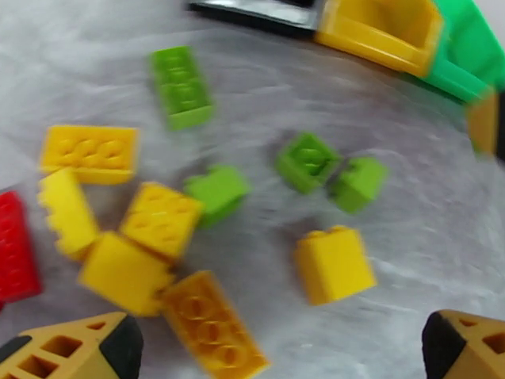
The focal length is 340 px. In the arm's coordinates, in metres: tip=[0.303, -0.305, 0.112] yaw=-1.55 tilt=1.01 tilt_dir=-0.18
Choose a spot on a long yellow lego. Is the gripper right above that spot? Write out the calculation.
Long yellow lego: at (214, 331)
Where the gripper would land: (239, 334)
Error right in the picture ≈ -0.014 m
Error up in the picture ≈ 0.001 m
Picture right, in the arm's axes = (cos(yaw), sin(yaw)) = (cos(-1.55), sin(-1.55)) = (0.021, -1.000)
Picture up, in the arm's axes = (-sin(yaw), cos(yaw)) = (1.000, 0.021)
Move = error right × picture right + error up × picture up = -0.014 × (0.021, -1.000) + 0.001 × (1.000, 0.021) = (0.001, 0.014) m
New position = tip + move = (0.303, -0.305) + (0.001, 0.014) = (0.304, -0.291) m
Length of the move = √(0.001² + 0.014²) = 0.014 m
Lined up (within 0.02 m)? 0.014 < 0.02, so yes
